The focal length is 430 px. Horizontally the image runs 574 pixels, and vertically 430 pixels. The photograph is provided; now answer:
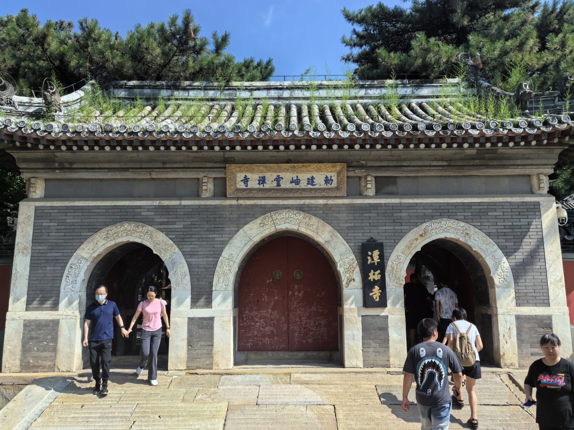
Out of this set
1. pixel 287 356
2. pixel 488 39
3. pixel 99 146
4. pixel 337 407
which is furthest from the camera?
pixel 488 39

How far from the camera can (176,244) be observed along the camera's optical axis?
710 cm

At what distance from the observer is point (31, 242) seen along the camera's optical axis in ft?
23.2

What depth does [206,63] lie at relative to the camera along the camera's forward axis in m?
11.9

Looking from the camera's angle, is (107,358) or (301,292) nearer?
(107,358)

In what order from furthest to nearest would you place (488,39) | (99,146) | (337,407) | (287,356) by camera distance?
(488,39) → (287,356) → (99,146) → (337,407)

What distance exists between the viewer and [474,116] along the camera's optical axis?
7.32 meters

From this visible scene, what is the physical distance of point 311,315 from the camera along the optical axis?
26.5 feet

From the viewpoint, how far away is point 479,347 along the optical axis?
17.4 ft

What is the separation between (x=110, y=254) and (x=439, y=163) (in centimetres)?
594

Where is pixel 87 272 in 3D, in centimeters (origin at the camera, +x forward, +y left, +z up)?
(712, 334, -96)

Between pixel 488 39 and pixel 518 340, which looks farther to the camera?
pixel 488 39

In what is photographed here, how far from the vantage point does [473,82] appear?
918 cm

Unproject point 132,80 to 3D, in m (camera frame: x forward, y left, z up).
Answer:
(10.88, 3.97, 3.46)

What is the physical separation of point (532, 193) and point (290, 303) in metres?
4.66

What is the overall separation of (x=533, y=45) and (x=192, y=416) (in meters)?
11.7

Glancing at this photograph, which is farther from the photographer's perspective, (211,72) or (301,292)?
(211,72)

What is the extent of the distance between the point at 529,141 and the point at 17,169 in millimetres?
8925

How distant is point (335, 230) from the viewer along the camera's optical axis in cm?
711

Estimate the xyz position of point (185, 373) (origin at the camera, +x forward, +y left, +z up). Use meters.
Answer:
(6.66, 1.59, -2.47)

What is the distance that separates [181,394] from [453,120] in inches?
225

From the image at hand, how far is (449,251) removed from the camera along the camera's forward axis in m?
8.82

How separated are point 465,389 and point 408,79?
340 inches
